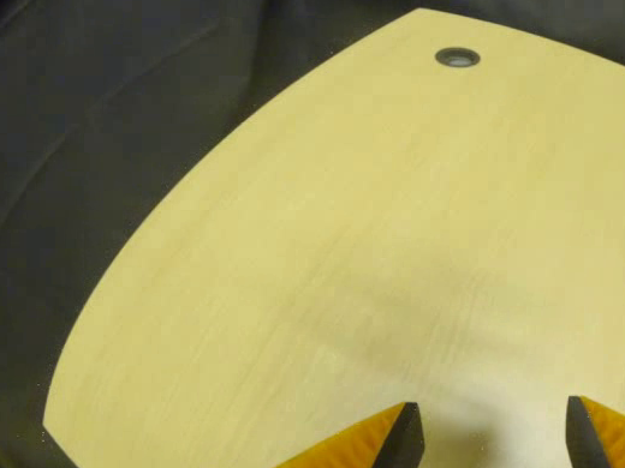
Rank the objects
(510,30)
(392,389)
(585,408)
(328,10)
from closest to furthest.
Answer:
(585,408)
(392,389)
(510,30)
(328,10)

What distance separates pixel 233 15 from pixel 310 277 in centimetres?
58.0

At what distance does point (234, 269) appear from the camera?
1.053 feet

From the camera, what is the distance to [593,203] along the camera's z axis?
271mm

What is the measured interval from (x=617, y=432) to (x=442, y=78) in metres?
0.443

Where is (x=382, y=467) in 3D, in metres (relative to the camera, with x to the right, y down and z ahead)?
(0.012, 0.075, 0.092)

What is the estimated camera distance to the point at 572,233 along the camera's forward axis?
26.1 cm

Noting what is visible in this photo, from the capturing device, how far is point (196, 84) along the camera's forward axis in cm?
64.0

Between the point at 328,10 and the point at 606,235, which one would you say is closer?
the point at 606,235

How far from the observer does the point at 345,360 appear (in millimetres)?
255

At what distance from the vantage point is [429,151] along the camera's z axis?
0.345 meters

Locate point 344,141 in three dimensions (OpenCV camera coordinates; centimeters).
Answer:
(2.7, -10.4, 37.8)

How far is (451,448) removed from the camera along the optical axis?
20.1 centimetres

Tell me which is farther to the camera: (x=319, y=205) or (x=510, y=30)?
(x=510, y=30)

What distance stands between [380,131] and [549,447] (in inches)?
13.75

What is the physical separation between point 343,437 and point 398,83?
421mm

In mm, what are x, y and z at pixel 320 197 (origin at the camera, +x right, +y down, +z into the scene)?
(6, -36, 342)

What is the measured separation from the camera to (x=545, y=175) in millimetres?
300

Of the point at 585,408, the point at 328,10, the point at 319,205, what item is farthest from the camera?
the point at 328,10

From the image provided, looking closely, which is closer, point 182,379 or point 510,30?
point 182,379

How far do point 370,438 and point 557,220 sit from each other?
0.862ft

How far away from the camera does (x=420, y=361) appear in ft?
0.788

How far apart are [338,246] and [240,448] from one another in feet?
0.630
